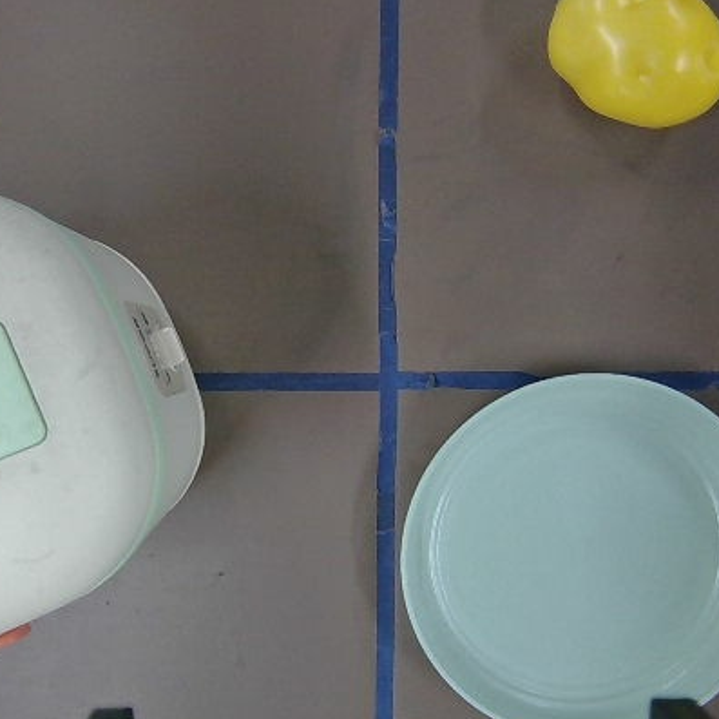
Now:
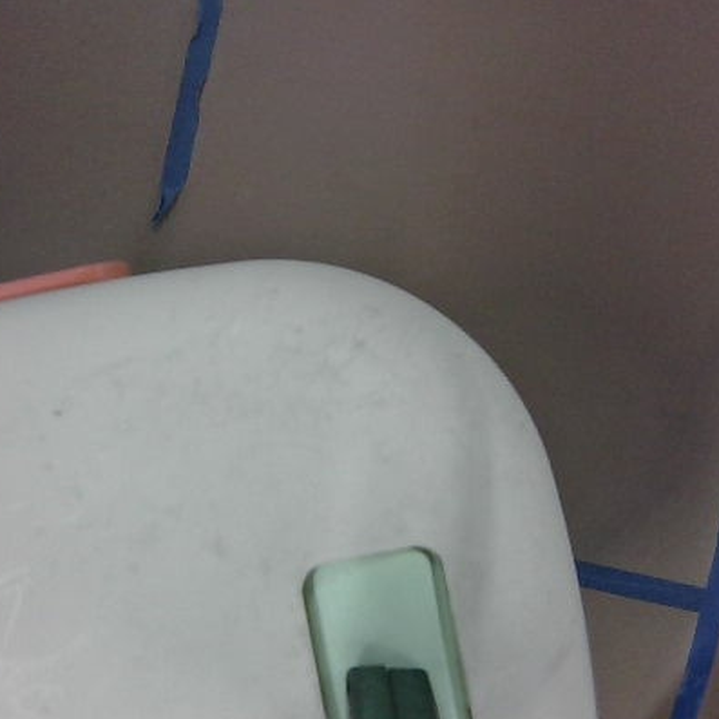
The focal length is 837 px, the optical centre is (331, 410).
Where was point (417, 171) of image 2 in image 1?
[110, 122]
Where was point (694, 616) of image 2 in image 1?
[377, 394]
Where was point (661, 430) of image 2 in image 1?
[322, 267]
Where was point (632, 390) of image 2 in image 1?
[295, 244]
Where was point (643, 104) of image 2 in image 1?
[254, 40]
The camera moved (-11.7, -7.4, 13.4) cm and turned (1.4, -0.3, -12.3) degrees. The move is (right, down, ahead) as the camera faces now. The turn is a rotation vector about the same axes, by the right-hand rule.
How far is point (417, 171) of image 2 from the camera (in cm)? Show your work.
Same point in image 1: (110, 122)
Lens distortion: small
Corrected for the turn = (110, 122) rotated by (-1.4, 0.3, 12.3) degrees = (180, 105)
Parallax in x = 180 - 417 = -237 px
Pixels from centre = 180 - 331 = -151 px
Depth = (focal length * move right - pixels from centre * move ahead) / parallax = (837 * (-11.7) - (-151) * 13.4) / (-237) = (-9792.9 - (-2023.4)) / (-237) = -7769.5 / (-237) = 32.8 cm
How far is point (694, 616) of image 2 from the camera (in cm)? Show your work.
Same point in image 1: (377, 394)
Lens distortion: small
Corrected for the turn = (377, 394) rotated by (-1.4, 0.3, 12.3) degrees = (382, 425)
Parallax in x = 382 - 694 = -312 px
Pixels from centre = 382 - 331 = 51 px
Depth = (focal length * move right - pixels from centre * move ahead) / parallax = (837 * (-11.7) - 51 * 13.4) / (-312) = (-9792.9 - 683.4) / (-312) = -10476.3 / (-312) = 33.6 cm
